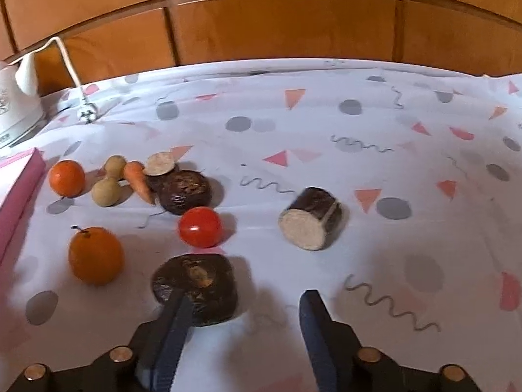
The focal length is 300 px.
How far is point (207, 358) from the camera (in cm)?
14.7
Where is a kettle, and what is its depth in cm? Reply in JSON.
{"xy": [2, 101], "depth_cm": 36.2}
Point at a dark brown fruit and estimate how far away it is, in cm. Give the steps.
Position in the image: (205, 277)
Edges: (154, 296), (235, 284)
Apparent size = √((235 − 154)² + (296 − 284)²) = 82 px
Real size ≈ 4.4 cm
Depth = focal length × real size ÷ apparent size = 300 × 4.4 ÷ 82 = 16.1 cm
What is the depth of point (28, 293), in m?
0.18
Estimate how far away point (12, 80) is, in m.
0.37
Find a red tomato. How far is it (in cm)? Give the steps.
Position in the image: (200, 226)
Edges: (178, 227), (222, 227)
Apparent size = 222 − 178 = 44 px
Real size ≈ 3.0 cm
Depth = focal length × real size ÷ apparent size = 300 × 3.0 ÷ 44 = 20.5 cm
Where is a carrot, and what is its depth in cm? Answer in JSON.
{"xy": [132, 172], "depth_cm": 26.3}
